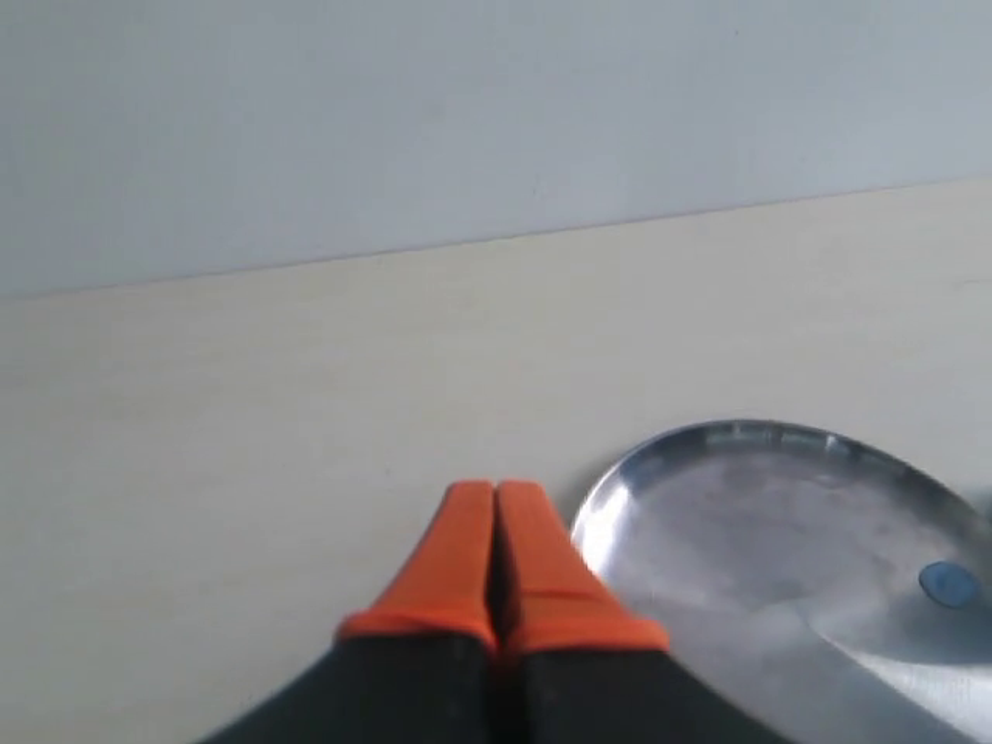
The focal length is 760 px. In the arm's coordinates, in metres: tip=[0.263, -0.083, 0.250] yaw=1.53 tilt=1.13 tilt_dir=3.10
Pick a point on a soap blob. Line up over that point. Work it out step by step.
Soap blob: pixel (946, 582)
Where the gripper would land: below the picture
Error right in the picture ≈ 0.248 m
Error up in the picture ≈ 0.137 m
Picture right, in the arm's axes = (cos(yaw), sin(yaw)) = (cos(1.53), sin(1.53)) = (0.041, 0.999)
Picture up, in the arm's axes = (-sin(yaw), cos(yaw)) = (-0.999, 0.041)
Move = error right * picture right + error up * picture up = 0.248 * (0.041, 0.999) + 0.137 * (-0.999, 0.041) = (-0.127, 0.253) m
New position = tip + move = (0.263, -0.083) + (-0.127, 0.253) = (0.136, 0.170) m
Distance to move = sqrt((-0.127)^2 + 0.253^2) = 0.283 m
Already lined up (within 0.02 m)? 0.283 >= 0.02, so no
